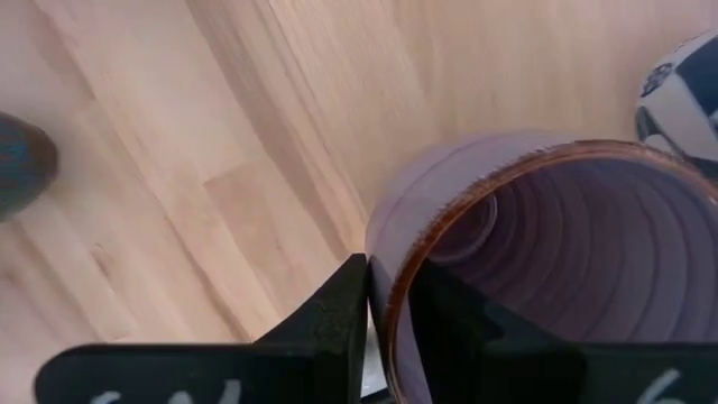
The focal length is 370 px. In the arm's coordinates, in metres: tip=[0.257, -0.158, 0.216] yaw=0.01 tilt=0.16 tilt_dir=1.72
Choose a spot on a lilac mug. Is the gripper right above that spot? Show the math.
Lilac mug: pixel (539, 269)
Going straight down, the gripper lands at: (392, 266)
Gap right in the image ≈ 0.061 m
Gap up in the image ≈ -0.014 m
Image right, in the arm's axes = (cos(yaw), sin(yaw)) = (cos(0.01), sin(0.01)) = (1.000, 0.010)
Image up, in the arm's axes = (-sin(yaw), cos(yaw)) = (-0.010, 1.000)
Move = gap right * image right + gap up * image up = 0.061 * (1.000, 0.010) + (-0.014) * (-0.010, 1.000) = (0.061, -0.013) m
Goal = tip + move = (0.257, -0.158) + (0.061, -0.013) = (0.318, -0.171) m
Length of the move = sqrt(0.061^2 + (-0.013)^2) = 0.062 m
Lined up (within 0.02 m)? 0.062 >= 0.02, so no
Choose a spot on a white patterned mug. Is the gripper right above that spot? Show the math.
White patterned mug: pixel (684, 83)
Going straight down, the gripper lands at: (392, 266)
Gap right in the image ≈ 0.114 m
Gap up in the image ≈ 0.058 m
Image right, in the arm's axes = (cos(yaw), sin(yaw)) = (cos(0.01), sin(0.01)) = (1.000, 0.010)
Image up, in the arm's axes = (-sin(yaw), cos(yaw)) = (-0.010, 1.000)
Move = gap right * image right + gap up * image up = 0.114 * (1.000, 0.010) + 0.058 * (-0.010, 1.000) = (0.113, 0.059) m
Goal = tip + move = (0.257, -0.158) + (0.113, 0.059) = (0.370, -0.099) m
Length of the move = sqrt(0.113^2 + 0.059^2) = 0.127 m
Lined up (within 0.02 m)? 0.127 >= 0.02, so no
